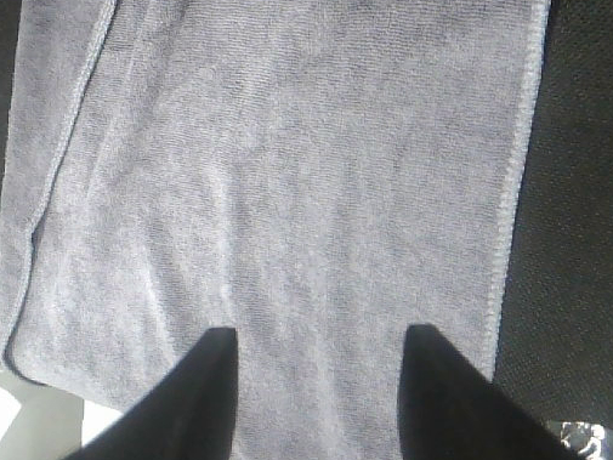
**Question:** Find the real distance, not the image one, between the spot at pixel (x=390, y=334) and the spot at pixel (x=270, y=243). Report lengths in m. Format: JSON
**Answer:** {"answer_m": 0.069}

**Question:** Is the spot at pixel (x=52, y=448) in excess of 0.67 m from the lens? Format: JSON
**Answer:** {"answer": true}

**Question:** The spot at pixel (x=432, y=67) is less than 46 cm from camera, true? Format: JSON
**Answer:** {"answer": true}

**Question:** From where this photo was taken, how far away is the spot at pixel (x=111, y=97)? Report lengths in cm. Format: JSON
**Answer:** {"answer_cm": 30.3}

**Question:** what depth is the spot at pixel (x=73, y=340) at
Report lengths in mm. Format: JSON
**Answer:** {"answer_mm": 361}

